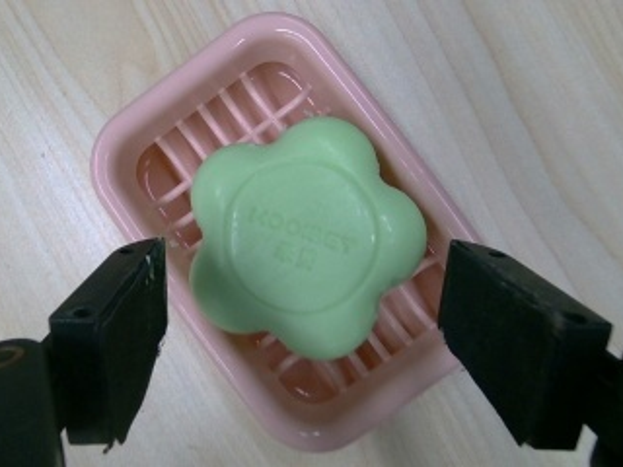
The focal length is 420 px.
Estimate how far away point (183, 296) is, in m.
0.128
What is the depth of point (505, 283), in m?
0.079
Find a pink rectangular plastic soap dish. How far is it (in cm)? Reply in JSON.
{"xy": [267, 78], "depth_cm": 14.2}
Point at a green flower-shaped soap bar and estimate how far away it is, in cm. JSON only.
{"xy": [316, 232], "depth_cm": 10.5}
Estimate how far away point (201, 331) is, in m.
0.127
